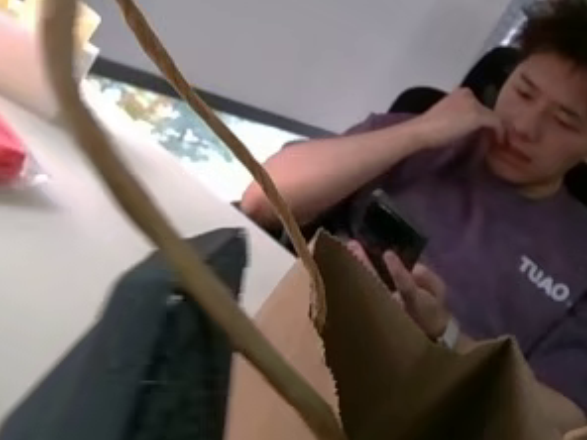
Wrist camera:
Distance from camera to pixel (463, 185): does it exceed 0.63m?
yes
How far back from the lens is pixel (516, 157)? Tell me briefly.
From the viewpoint of this photo, pixel (516, 157) is 1.053m away.
closer one? pixel (350, 167) / pixel (415, 276)
Answer in a sentence.
Between pixel (350, 167) and pixel (415, 276), the lens is nearest to pixel (415, 276).
Say the depth of pixel (520, 270). Tell me briefly.
The depth at pixel (520, 270) is 1.021m.
What's the camera's distance to pixel (314, 163)? Tell me briefly.
The depth at pixel (314, 163) is 1.082m.
the depth at pixel (550, 238)? Tell me briefly.
Along the camera's viewing axis, pixel (550, 238) is 1.049m out.
What's the 3D distance pixel (463, 185) to pixel (314, 163)? Answer in a sentence.
The actual distance between pixel (463, 185) and pixel (314, 163) is close to 0.213m.
